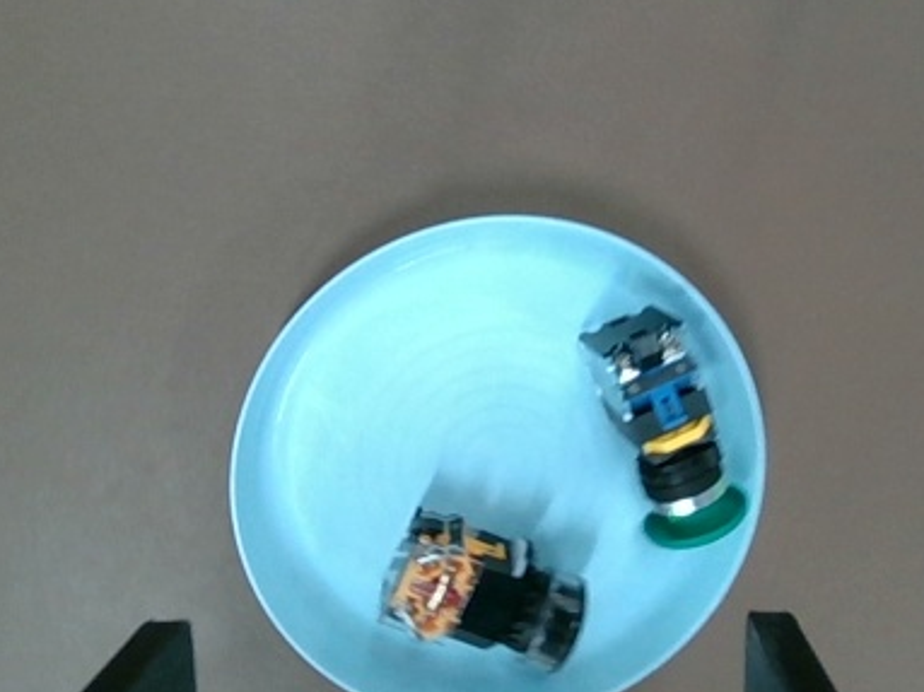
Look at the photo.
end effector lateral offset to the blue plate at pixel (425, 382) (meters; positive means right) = -0.028
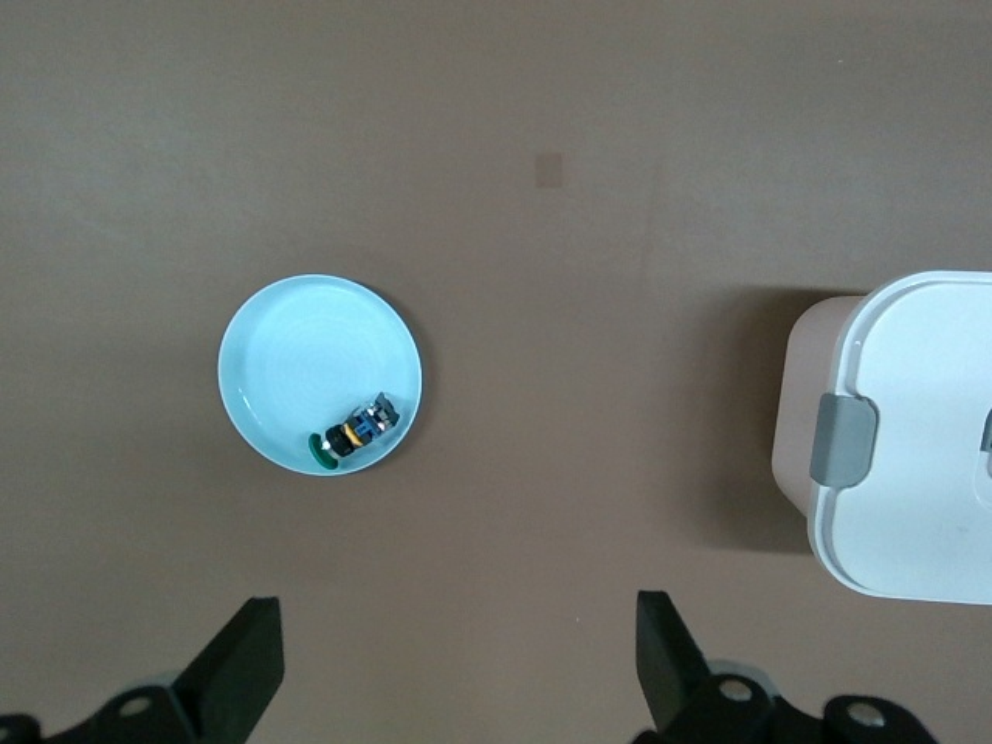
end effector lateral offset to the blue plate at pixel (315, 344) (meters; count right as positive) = -0.162
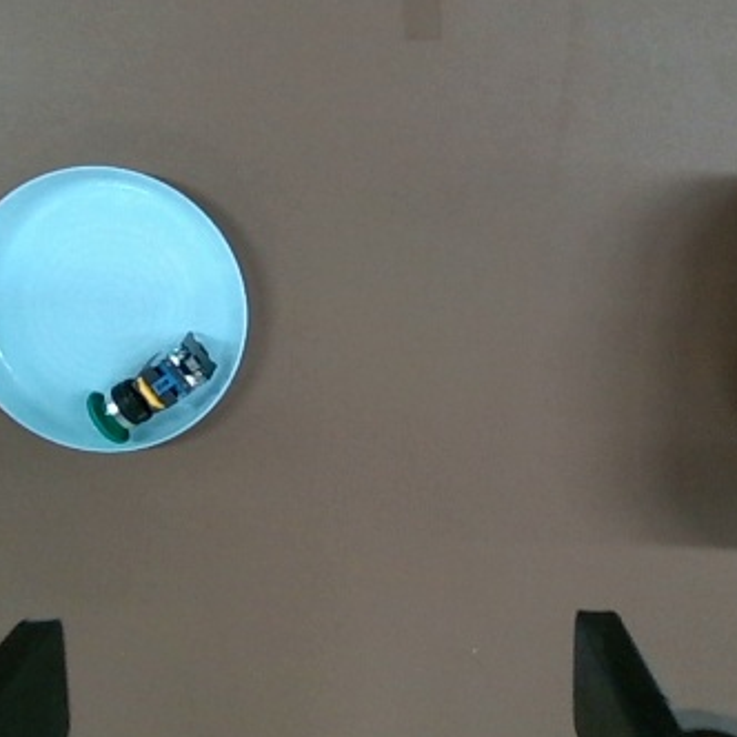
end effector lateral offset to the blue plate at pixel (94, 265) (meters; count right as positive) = -0.176
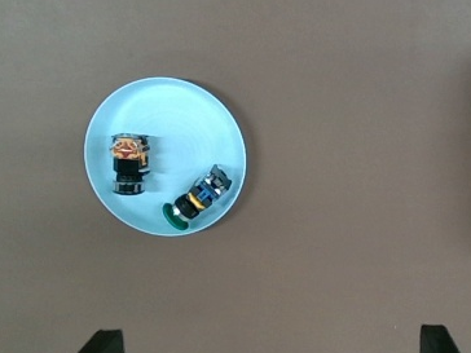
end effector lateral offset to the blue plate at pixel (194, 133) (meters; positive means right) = -0.120
